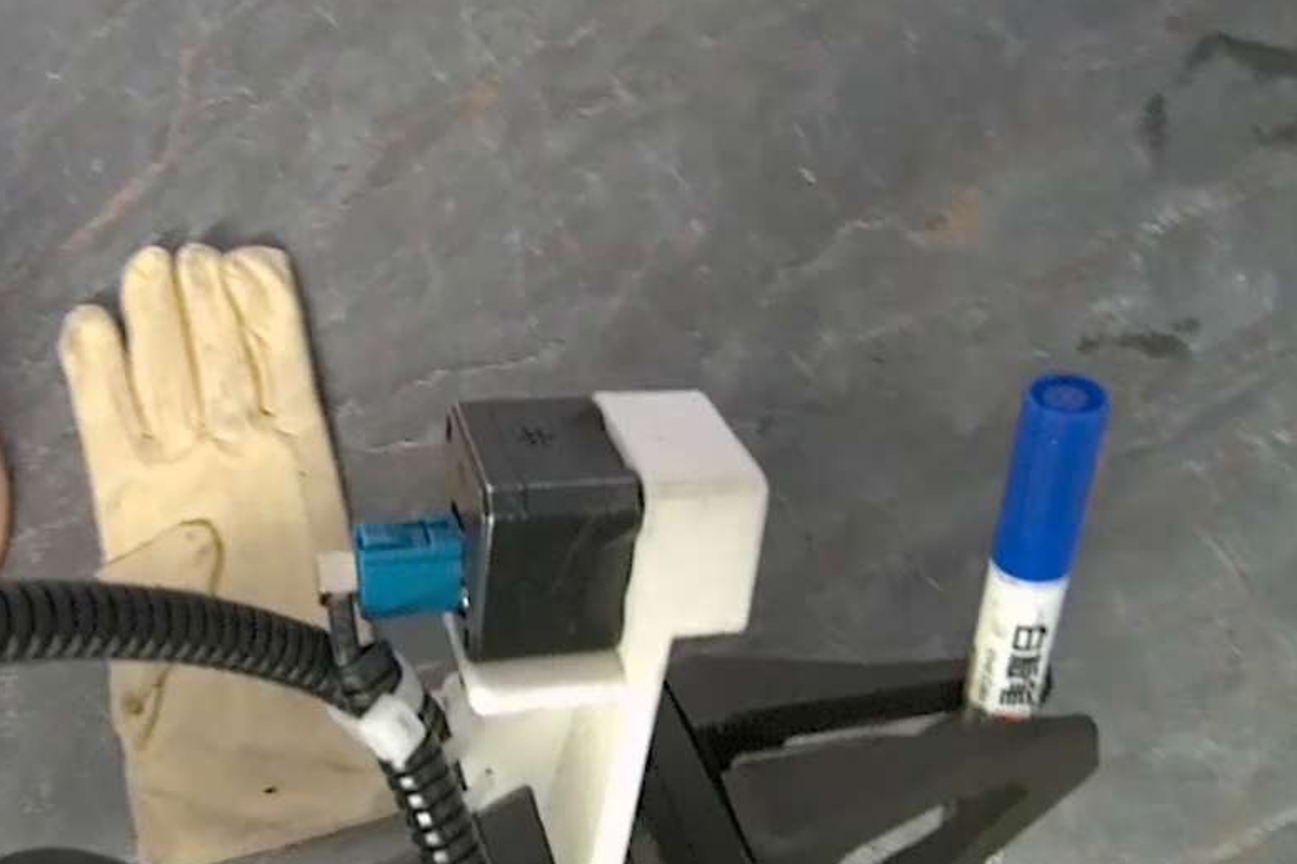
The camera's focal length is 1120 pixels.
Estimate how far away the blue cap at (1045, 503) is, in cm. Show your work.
True size ~ 3.4 cm
Opposite edges: (1030, 581), (1072, 375)
Apparent size = sqrt((1072 - 1030)**2 + (581 - 375)**2) = 210 px
Distance = focal length * true size / apparent size = 1120 * 3.4 / 210 = 18.1 cm
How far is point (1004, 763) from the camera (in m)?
0.222
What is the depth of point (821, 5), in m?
0.354
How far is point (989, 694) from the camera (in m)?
0.222
